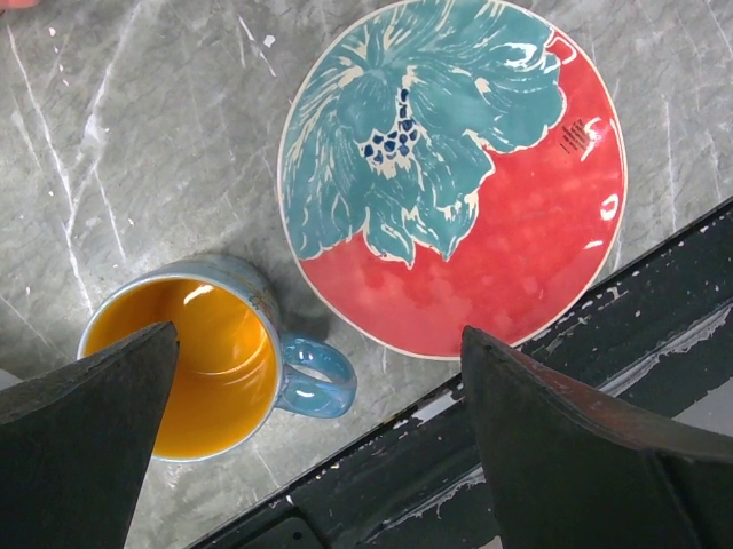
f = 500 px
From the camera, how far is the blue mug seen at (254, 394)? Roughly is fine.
24 centimetres.

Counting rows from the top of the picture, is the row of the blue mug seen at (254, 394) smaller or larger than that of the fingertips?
Larger.

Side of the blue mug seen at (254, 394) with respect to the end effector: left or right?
Left.

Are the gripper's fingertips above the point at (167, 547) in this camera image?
Yes.

